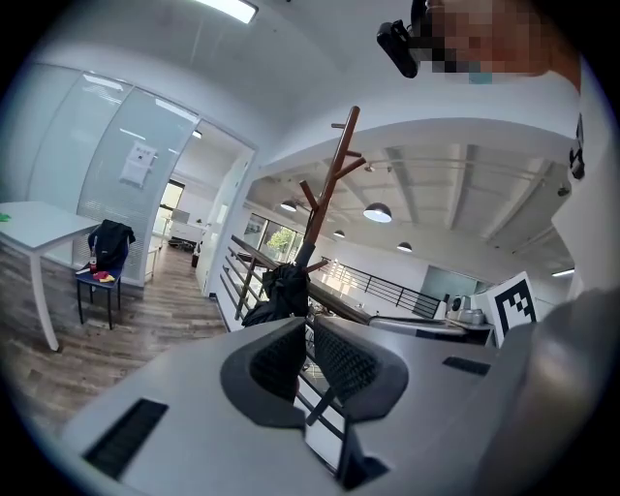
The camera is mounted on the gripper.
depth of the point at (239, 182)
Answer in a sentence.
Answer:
The point at (239, 182) sits about 1.92 meters away.
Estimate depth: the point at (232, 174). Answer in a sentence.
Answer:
It's roughly 2.36 meters from the lens.
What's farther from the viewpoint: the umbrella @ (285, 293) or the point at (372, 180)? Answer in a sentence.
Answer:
It would be the point at (372, 180).
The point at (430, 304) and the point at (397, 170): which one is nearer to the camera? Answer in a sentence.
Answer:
It's the point at (397, 170).
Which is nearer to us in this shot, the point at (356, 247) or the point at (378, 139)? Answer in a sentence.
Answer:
That's the point at (378, 139).
